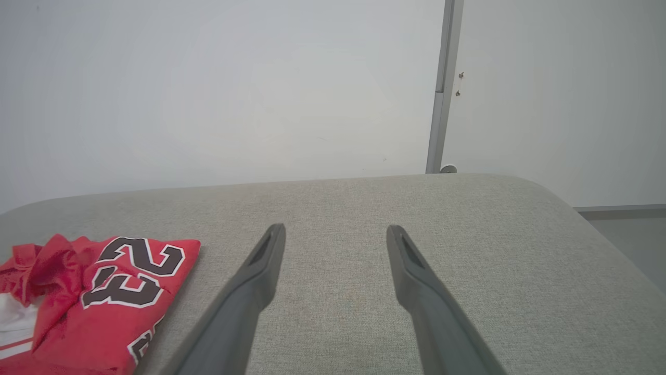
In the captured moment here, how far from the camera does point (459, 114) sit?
586 millimetres

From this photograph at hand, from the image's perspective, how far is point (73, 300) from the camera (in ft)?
0.737

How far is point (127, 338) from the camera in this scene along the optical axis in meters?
0.192

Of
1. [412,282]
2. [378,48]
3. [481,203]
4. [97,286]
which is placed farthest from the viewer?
[378,48]

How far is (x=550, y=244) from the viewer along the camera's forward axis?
0.277 meters

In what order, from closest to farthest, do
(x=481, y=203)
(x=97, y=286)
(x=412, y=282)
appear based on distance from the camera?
(x=412, y=282), (x=97, y=286), (x=481, y=203)

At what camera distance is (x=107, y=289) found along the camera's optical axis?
0.215 m

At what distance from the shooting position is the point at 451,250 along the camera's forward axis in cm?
28.1

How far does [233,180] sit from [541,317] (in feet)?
2.038

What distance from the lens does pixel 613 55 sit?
0.503 meters

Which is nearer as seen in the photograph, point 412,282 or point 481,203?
point 412,282

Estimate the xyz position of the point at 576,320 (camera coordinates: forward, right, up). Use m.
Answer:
(0.208, 0.207, -0.112)

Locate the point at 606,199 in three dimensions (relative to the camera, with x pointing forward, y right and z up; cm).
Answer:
(68.8, 77.0, -3.2)

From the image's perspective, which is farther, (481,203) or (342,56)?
(342,56)

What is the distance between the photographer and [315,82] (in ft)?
1.700

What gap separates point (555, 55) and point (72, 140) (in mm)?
1108

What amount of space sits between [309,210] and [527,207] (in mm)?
290

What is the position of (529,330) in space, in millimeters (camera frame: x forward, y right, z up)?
(206, 163, -118)

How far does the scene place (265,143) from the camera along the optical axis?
591 mm

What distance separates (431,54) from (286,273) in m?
0.470

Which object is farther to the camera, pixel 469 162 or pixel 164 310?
pixel 469 162

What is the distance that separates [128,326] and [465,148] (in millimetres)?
685

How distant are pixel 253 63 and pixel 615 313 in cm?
60.7
